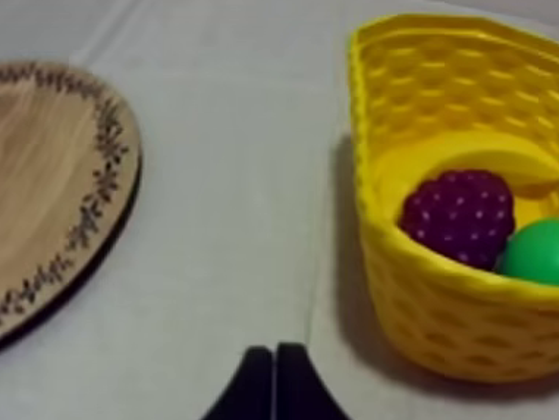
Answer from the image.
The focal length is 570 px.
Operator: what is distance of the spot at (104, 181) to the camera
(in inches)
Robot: 14 in, roughly.
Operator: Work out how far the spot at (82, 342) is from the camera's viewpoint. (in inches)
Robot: Looks like 11 in.
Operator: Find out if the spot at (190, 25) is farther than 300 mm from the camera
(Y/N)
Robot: Y
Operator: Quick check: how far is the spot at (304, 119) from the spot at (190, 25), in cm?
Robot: I get 18 cm.
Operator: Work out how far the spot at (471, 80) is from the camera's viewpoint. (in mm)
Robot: 372 mm.
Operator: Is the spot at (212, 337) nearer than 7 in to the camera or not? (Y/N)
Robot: N
